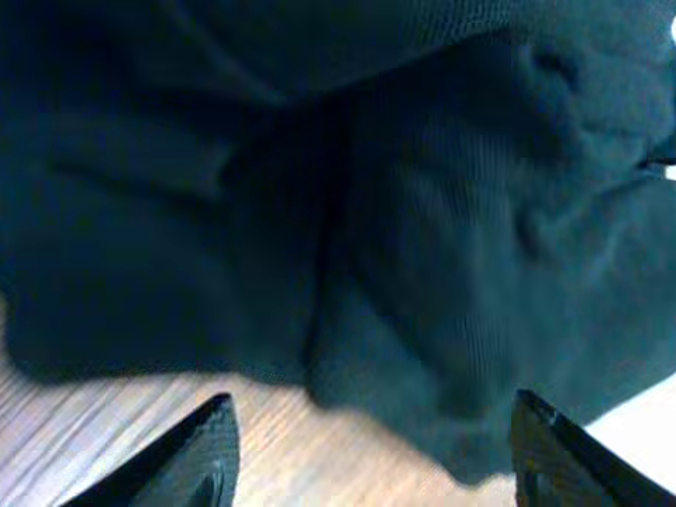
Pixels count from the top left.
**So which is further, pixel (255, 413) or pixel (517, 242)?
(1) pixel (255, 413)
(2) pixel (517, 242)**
(1)

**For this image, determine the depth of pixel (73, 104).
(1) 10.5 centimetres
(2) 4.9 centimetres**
(1)

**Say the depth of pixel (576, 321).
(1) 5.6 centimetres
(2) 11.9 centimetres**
(2)

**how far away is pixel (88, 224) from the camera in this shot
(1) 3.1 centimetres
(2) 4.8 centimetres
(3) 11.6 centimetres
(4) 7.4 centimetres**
(3)

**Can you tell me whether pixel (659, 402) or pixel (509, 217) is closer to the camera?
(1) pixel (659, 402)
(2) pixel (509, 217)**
(2)

